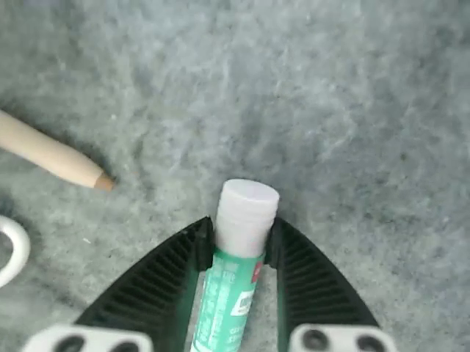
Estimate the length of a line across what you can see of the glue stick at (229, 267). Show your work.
Real size ≈ 1.7 cm
Edges: (212, 264), (258, 274)
Size in the image = √((258 − 212)² + (274 − 264)²) = 47 px
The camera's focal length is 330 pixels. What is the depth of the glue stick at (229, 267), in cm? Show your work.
Distance = focal length × real size / size in the image = 330 × 1.7 / 47 = 11.9 cm
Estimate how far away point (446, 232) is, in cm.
13.4
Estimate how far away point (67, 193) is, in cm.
13.1
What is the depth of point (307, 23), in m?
0.116
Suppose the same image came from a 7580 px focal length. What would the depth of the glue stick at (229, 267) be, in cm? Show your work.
Distance = focal length × real size / size in the image = 7580 × 1.7 / 47 = 274.2 cm
